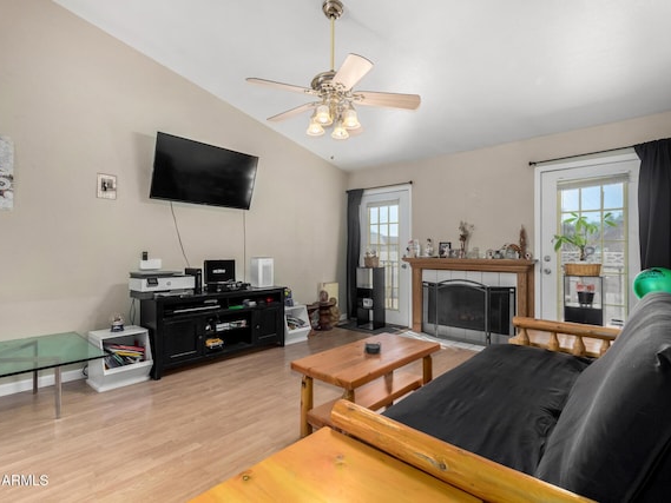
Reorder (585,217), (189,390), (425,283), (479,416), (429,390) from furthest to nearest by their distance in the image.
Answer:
(425,283), (585,217), (189,390), (429,390), (479,416)

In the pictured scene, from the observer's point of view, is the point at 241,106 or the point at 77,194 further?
the point at 241,106

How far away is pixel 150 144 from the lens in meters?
3.61

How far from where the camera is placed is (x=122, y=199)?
3433 millimetres

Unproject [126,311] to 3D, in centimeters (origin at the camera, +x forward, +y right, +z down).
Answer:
(349, -206, 60)

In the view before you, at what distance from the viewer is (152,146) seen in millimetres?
3625

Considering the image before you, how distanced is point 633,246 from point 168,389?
14.5 feet

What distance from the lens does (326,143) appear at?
4832 mm

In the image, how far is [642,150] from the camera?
3.13 m

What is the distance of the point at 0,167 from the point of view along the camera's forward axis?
2.80 meters

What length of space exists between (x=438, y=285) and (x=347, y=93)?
300cm

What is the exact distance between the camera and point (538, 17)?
91.0 inches

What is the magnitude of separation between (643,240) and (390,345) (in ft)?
8.51

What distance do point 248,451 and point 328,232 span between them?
12.4ft

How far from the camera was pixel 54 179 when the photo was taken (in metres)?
3.05

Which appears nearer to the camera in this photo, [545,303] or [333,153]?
[545,303]

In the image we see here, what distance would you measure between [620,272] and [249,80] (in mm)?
3761

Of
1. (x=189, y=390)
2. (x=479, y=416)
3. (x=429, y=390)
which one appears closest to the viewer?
(x=479, y=416)

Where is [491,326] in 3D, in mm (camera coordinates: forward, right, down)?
(4075, 1839, 891)

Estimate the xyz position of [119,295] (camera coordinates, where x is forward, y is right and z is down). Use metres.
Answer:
(3.44, -2.10, 0.43)

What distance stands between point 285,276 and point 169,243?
1.62m

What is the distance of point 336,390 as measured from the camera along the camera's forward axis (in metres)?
2.89

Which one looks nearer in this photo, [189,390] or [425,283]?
[189,390]
